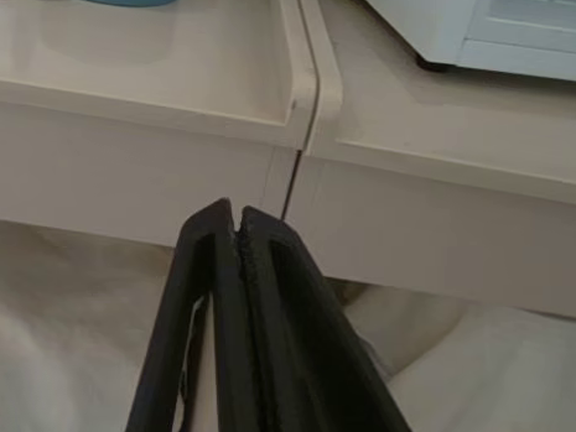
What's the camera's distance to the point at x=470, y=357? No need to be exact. 740mm
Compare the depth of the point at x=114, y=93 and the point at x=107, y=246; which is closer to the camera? the point at x=114, y=93
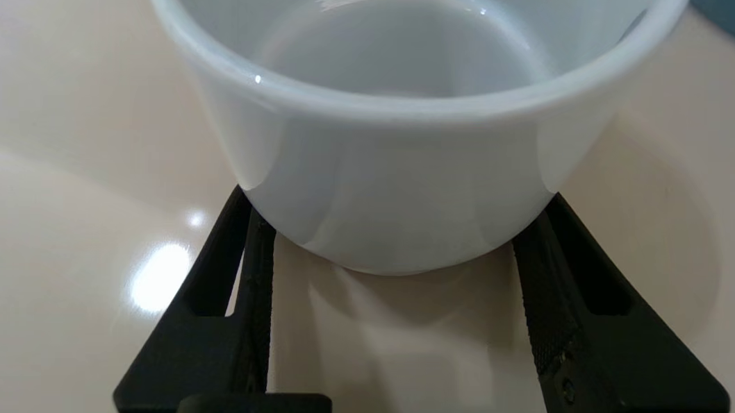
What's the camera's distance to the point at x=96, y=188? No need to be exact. 145mm
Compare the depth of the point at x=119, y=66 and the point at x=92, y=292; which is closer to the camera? the point at x=92, y=292
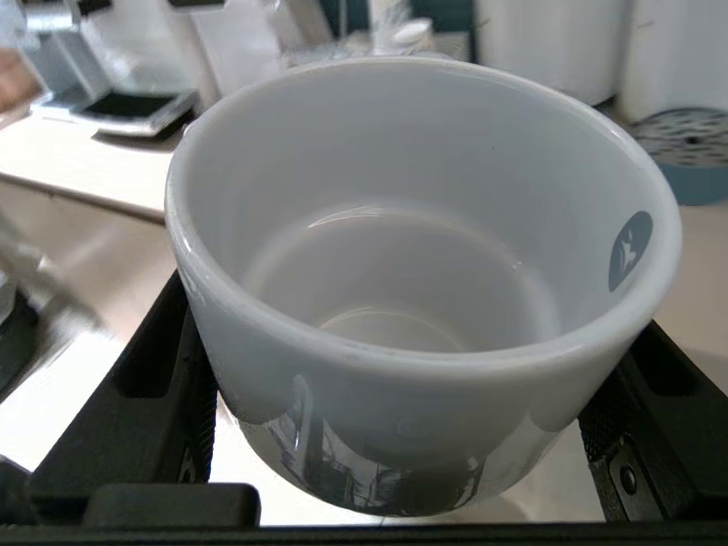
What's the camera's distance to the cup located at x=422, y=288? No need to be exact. 139mm
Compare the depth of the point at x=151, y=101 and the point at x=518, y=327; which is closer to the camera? the point at x=518, y=327
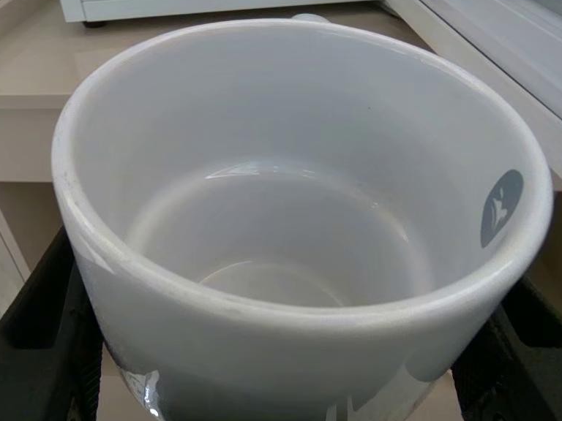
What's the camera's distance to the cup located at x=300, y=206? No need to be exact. 138mm
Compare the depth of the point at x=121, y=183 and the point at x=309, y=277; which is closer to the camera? the point at x=121, y=183
